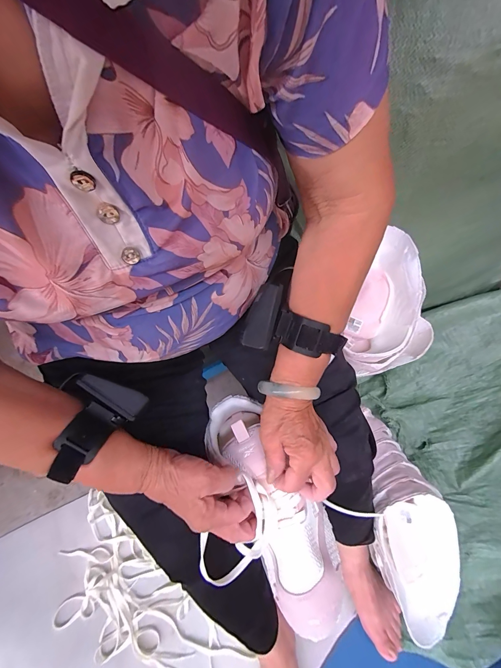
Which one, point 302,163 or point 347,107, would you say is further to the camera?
point 302,163

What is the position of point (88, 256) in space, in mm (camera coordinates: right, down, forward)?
(-110, -53, 201)

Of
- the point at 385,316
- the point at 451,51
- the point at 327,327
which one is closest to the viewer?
the point at 327,327

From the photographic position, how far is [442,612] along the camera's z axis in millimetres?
486

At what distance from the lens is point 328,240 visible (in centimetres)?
26.3

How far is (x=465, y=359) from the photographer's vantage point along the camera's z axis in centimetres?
72.8

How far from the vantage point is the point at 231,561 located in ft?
1.17

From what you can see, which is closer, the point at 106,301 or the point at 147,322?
the point at 106,301

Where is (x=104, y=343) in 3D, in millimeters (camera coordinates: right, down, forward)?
(-150, 10, 303)

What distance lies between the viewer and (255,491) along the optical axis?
1.048ft

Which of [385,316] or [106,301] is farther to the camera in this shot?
[385,316]

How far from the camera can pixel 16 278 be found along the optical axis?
19.9cm

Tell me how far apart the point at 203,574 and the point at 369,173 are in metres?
0.43

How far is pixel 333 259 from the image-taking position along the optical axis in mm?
266

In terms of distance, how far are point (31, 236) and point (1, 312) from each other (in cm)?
7.2

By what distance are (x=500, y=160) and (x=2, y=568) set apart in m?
1.14

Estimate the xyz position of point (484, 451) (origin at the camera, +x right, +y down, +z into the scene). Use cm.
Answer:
(50.0, 25.0, 62.8)

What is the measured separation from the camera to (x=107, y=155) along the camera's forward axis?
0.17 m

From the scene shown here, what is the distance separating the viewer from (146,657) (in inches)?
21.00

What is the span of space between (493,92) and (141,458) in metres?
0.58

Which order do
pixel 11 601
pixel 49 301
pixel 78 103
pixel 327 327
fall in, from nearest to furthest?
pixel 78 103, pixel 49 301, pixel 327 327, pixel 11 601

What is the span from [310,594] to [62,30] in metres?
0.46

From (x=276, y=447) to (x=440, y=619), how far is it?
490 mm
